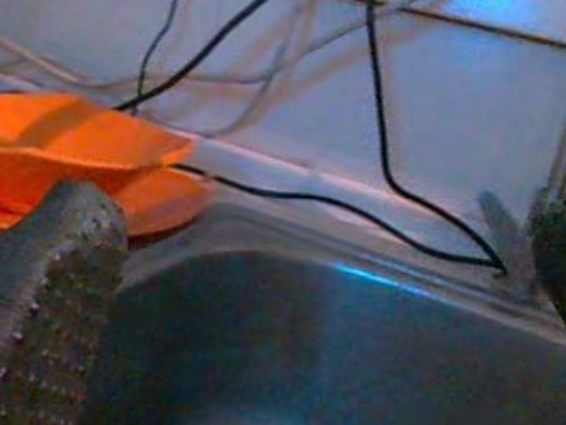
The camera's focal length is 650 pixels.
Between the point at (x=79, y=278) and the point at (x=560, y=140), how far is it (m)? 0.466 m
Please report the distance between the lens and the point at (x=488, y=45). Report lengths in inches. 19.9 in
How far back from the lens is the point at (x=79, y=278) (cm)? 7.9 cm
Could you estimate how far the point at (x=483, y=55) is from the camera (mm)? 507 mm
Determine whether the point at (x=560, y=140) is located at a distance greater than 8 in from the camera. yes
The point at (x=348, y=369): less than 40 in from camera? yes
